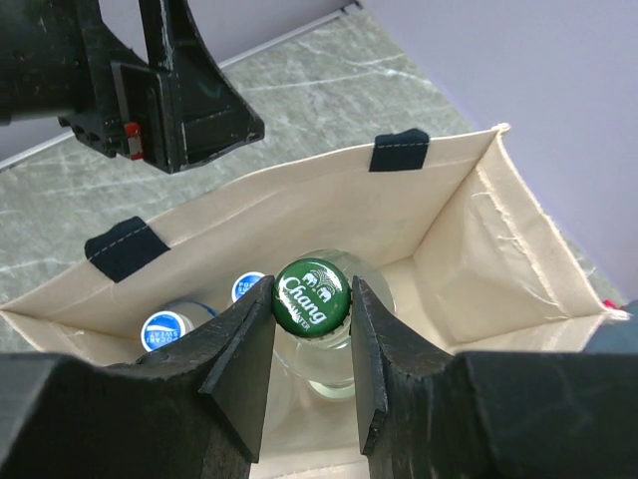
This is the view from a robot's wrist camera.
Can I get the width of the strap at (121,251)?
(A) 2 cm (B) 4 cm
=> B
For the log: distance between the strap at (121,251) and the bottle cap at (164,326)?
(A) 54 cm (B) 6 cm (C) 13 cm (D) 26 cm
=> B
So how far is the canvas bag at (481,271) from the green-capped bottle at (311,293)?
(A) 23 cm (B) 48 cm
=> A
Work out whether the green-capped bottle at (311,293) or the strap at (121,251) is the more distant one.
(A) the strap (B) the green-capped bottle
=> A
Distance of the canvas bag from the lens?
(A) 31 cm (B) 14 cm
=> A
